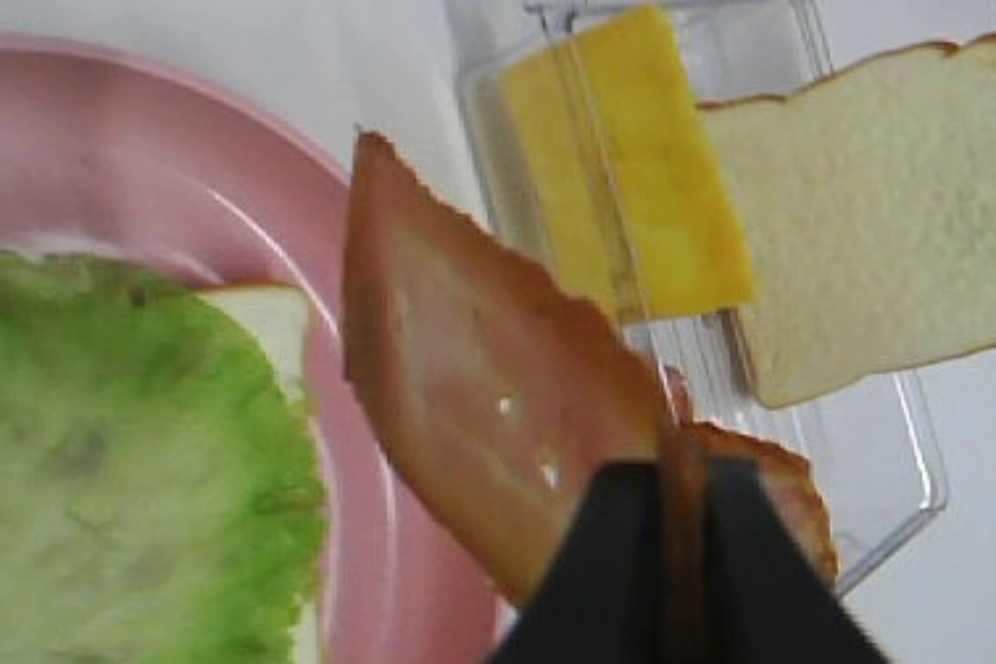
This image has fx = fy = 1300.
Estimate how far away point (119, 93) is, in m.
0.269
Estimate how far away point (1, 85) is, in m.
0.254
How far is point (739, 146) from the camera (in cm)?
43.9
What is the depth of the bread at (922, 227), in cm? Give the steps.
Actual size ≈ 9.9 cm
Edges: (874, 59), (958, 353)
Apparent size = √((958 - 874)² + (353 - 59)²) = 306 px
Depth = focal length × actual size / apparent size = 1300 × 9.9 / 306 = 42.1 cm
